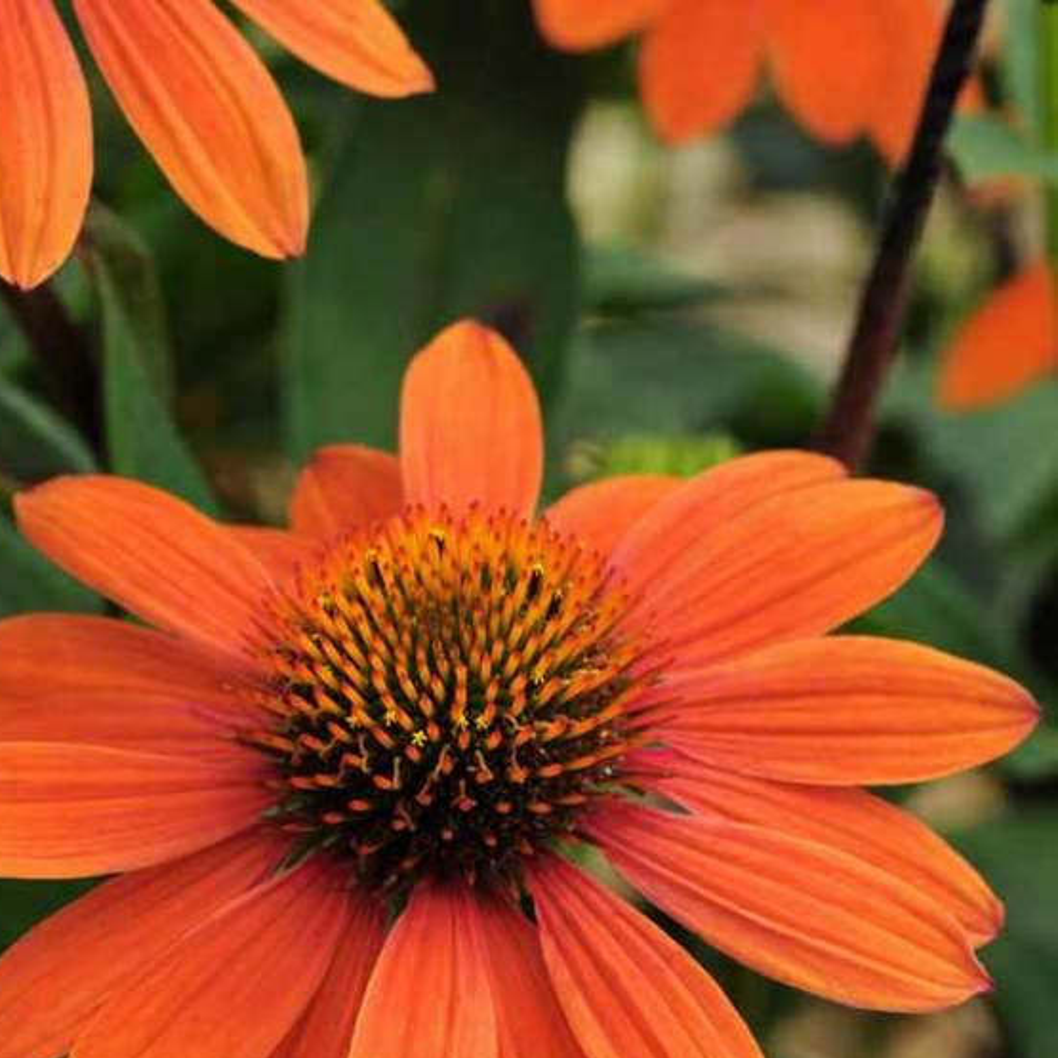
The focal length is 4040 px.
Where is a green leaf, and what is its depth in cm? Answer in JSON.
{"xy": [140, 395], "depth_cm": 32.4}
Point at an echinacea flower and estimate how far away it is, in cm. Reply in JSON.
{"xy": [447, 818], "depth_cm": 30.0}
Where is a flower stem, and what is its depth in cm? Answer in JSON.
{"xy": [58, 353], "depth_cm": 33.5}
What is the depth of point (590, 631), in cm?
30.6
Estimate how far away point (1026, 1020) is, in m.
0.42
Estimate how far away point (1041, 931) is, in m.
0.44
